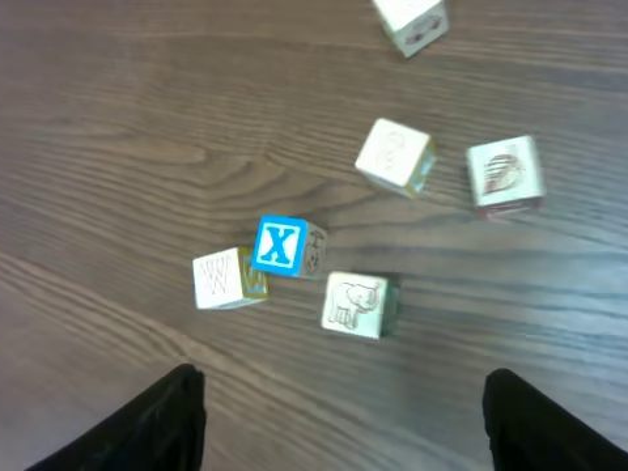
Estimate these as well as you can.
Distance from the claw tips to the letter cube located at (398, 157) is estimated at 14.6 centimetres.
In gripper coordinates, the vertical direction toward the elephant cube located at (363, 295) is down.
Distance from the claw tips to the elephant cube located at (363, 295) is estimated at 11.6 centimetres.
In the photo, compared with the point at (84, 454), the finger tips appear higher.
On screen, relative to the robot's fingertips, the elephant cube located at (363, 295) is higher.
